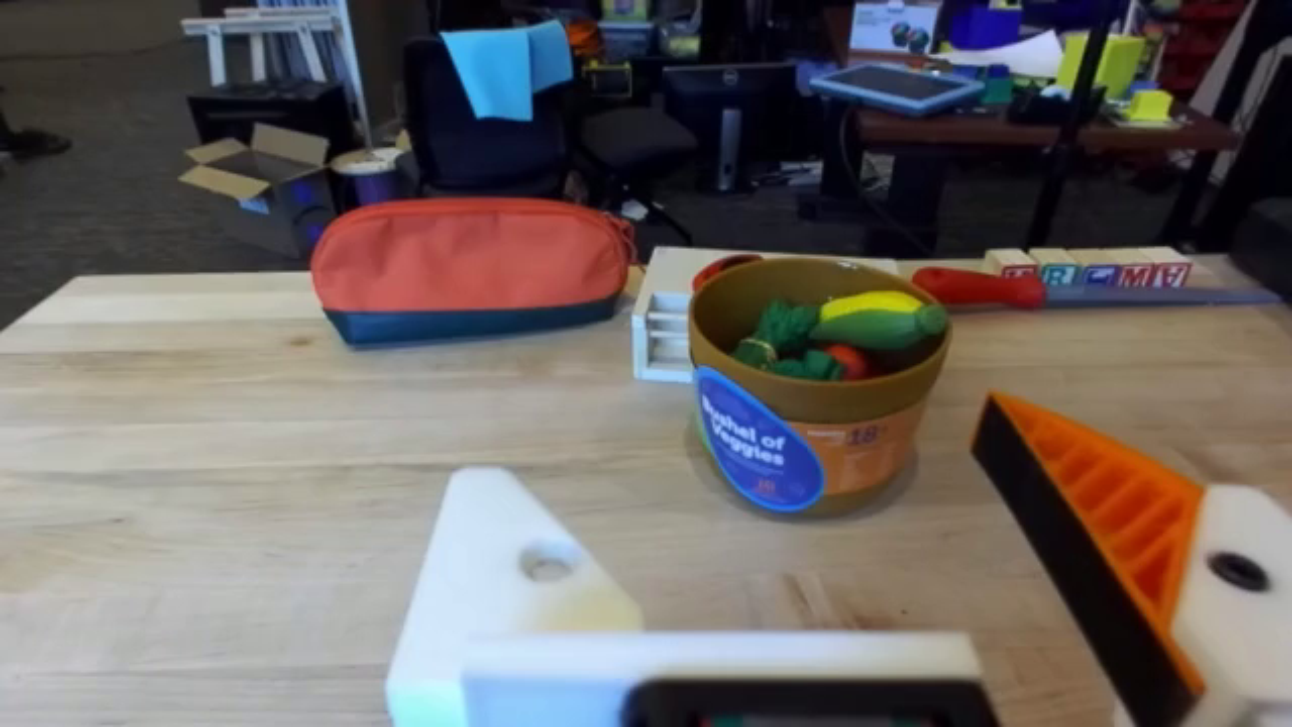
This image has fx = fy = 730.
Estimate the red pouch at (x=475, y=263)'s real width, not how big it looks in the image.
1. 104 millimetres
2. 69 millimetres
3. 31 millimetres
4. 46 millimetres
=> 1.
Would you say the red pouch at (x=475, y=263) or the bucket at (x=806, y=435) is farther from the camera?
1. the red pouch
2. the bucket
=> 1.
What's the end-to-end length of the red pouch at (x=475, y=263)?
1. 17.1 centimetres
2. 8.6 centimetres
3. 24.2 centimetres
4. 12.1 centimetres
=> 3.
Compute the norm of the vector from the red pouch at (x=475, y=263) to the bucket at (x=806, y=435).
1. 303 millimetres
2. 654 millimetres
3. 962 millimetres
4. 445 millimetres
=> 1.
